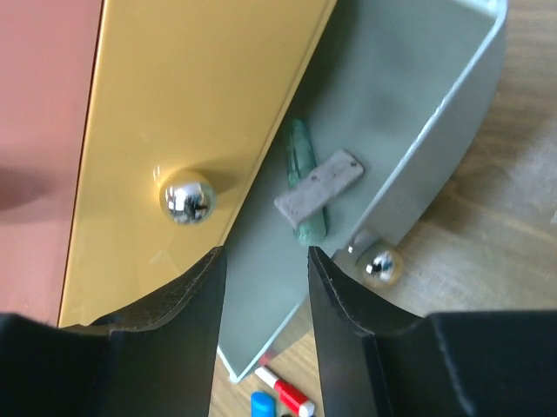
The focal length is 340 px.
From the camera, how far is the yellow drawer?
(1) 337 millimetres (2) 198 millimetres (3) 117 millimetres
=> 3
Any idea how wide the shiny round knob at pixel (188, 199) is?
=> 20 millimetres
Compute the depth of the shiny round knob at pixel (188, 199) in camera coordinates.
(1) 44 millimetres (2) 240 millimetres (3) 78 millimetres (4) 137 millimetres
=> 4
dist the shiny round knob at pixel (188, 199) to the yellow drawer at pixel (196, 78)?
(1) 106 millimetres (2) 46 millimetres (3) 70 millimetres (4) 31 millimetres
=> 2
